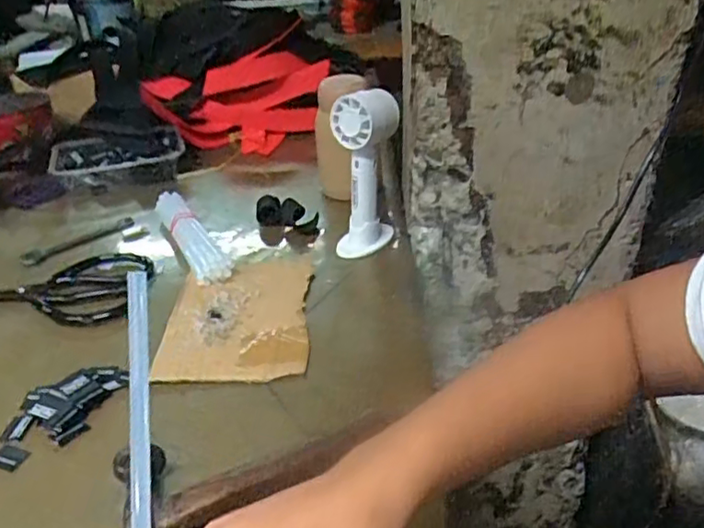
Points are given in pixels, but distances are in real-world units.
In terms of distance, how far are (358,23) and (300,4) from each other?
9.99 inches

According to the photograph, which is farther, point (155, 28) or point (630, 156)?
point (155, 28)

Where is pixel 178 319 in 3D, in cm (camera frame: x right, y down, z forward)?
(-15.4, 5.0, 55.9)

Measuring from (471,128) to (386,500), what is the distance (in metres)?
0.34

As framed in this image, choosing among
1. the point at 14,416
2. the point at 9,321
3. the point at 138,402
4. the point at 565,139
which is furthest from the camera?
the point at 9,321

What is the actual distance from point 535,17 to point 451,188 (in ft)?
0.53

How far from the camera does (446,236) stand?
2.080 ft

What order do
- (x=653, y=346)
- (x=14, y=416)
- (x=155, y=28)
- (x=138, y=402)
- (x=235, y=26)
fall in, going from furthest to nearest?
(x=155, y=28) → (x=235, y=26) → (x=14, y=416) → (x=653, y=346) → (x=138, y=402)

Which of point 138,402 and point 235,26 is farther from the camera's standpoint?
point 235,26

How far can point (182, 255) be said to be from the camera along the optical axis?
657mm

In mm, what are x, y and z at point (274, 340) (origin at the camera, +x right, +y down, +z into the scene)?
(-66, 66, 537)

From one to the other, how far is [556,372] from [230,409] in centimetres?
24.5

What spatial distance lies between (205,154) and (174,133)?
0.07 metres

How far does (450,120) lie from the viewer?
0.53 meters

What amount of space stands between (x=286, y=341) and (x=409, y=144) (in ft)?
0.79

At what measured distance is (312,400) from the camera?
18.87 inches

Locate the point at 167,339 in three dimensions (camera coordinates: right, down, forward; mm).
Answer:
(-156, 64, 532)

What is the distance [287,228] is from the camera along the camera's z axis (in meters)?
0.70

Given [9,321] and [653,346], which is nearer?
[653,346]

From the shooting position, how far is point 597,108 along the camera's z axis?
1.694 feet

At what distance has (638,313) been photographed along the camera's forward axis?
15.15 inches

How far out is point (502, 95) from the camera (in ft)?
1.68

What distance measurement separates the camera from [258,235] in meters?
0.71
